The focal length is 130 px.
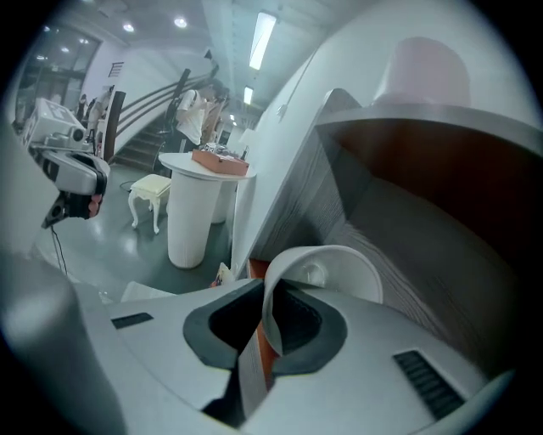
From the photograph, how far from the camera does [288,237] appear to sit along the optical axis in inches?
7.70

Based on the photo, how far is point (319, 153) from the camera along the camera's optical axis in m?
0.138

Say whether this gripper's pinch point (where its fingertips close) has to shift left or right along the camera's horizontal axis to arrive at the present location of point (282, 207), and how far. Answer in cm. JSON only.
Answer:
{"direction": "right", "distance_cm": 2.2}

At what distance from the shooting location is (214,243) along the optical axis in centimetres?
124.4

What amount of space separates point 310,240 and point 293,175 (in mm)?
117

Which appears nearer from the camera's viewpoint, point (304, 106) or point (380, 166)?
point (380, 166)

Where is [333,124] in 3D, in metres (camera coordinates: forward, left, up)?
(0.098, -0.058, 0.087)

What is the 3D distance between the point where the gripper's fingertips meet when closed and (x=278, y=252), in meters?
0.104

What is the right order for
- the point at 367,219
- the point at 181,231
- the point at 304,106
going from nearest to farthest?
1. the point at 367,219
2. the point at 304,106
3. the point at 181,231

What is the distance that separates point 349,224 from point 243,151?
5.113ft

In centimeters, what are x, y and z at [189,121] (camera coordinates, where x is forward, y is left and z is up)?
(100.4, 83.5, 98.7)

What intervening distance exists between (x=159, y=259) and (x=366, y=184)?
4.143ft

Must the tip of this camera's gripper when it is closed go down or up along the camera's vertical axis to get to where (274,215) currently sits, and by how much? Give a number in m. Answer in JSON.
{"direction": "up", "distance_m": 0.055}

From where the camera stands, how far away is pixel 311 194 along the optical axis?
0.166 metres

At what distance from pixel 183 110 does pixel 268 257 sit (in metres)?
1.579

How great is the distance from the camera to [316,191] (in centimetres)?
16.4

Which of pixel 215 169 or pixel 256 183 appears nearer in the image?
pixel 215 169

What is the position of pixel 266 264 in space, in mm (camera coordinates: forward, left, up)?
(205, 7, -79)

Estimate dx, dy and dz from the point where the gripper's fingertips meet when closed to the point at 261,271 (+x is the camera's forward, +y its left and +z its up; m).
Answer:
(0.081, 0.007, -0.030)

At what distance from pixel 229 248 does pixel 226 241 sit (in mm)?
109

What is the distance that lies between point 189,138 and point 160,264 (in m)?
1.244

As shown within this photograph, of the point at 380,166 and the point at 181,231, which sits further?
the point at 181,231

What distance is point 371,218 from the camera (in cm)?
16.1

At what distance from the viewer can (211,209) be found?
2.560 feet

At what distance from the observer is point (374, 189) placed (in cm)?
16.4

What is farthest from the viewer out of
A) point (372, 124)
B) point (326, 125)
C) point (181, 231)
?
point (181, 231)

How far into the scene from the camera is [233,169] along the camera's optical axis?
0.709 metres
